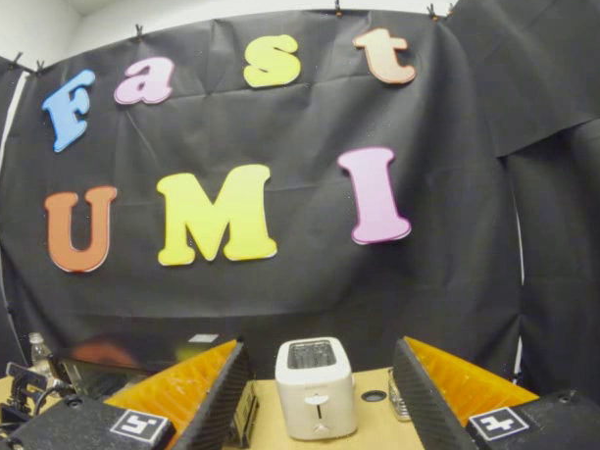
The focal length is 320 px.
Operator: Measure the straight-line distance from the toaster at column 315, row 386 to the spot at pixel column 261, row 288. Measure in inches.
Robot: 17.9
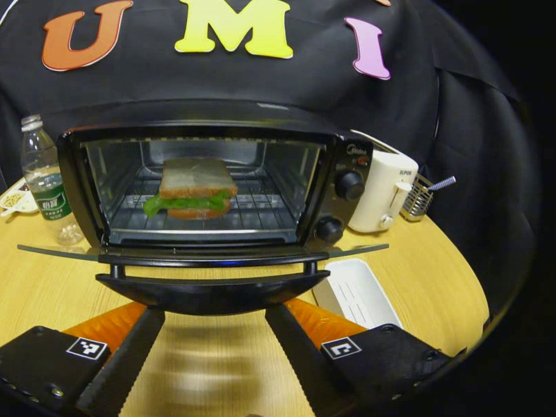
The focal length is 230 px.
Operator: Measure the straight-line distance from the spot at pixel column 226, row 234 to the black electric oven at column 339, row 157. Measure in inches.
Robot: 6.3
